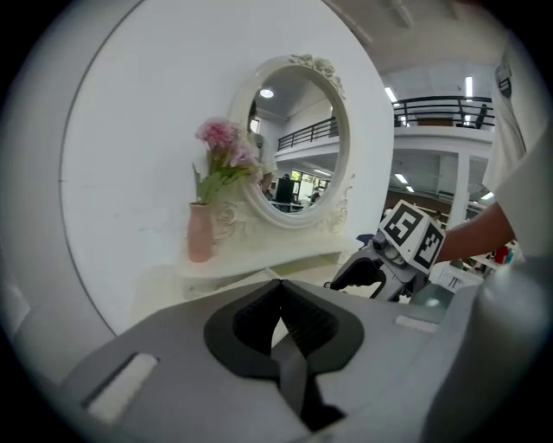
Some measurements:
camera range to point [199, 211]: 250 millimeters
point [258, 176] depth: 291 millimeters
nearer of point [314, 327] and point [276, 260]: point [314, 327]
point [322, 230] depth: 585 millimeters
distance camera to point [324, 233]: 597 millimeters
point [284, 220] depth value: 449 millimeters
